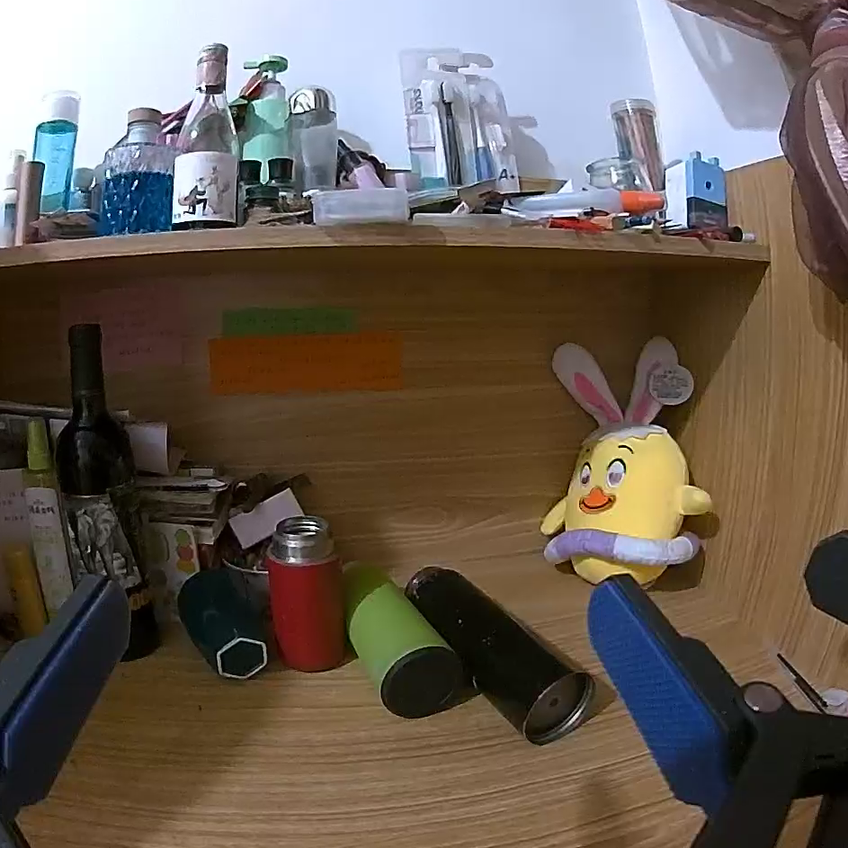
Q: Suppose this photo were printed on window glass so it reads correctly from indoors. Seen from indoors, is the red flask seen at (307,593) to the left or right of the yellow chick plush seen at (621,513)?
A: left
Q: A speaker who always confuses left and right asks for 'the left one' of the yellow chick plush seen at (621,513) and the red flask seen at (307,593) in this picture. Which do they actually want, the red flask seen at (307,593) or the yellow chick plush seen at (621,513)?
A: the yellow chick plush
